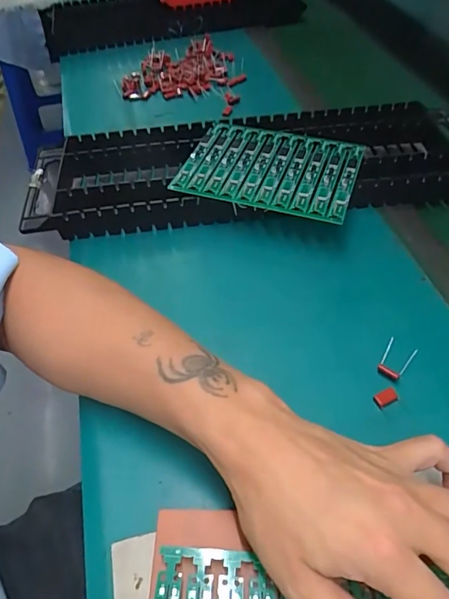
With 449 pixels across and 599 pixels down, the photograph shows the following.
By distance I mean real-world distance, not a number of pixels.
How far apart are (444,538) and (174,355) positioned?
170 millimetres

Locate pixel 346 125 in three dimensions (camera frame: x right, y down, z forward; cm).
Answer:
(13.3, -18.9, 48.6)

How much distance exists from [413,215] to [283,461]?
31.3cm

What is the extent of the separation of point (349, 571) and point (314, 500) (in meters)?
0.034

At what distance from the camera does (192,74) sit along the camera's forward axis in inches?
24.34

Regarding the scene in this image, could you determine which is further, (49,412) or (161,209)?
(49,412)

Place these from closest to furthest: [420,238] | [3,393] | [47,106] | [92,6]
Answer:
[420,238], [92,6], [3,393], [47,106]

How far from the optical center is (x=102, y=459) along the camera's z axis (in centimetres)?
30.9

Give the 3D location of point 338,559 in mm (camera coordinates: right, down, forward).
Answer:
(53, 121, 208)

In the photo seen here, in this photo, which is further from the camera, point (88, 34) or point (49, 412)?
point (49, 412)

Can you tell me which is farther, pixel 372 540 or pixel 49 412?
pixel 49 412

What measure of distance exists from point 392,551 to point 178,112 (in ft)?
1.785

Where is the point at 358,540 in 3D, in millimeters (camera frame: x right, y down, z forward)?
(62, 112, 206)

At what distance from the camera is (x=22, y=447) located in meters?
1.042

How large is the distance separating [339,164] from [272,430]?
28.4 cm

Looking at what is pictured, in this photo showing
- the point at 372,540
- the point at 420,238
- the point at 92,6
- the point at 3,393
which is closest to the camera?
the point at 372,540

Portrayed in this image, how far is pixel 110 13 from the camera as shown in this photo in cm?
75.0

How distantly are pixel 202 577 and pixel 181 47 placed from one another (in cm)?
67.7

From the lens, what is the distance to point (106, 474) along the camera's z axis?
30.5 cm

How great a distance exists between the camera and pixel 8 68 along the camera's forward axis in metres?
1.450

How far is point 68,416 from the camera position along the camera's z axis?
105.2 cm

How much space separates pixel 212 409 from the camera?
251mm

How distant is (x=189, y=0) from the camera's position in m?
0.740
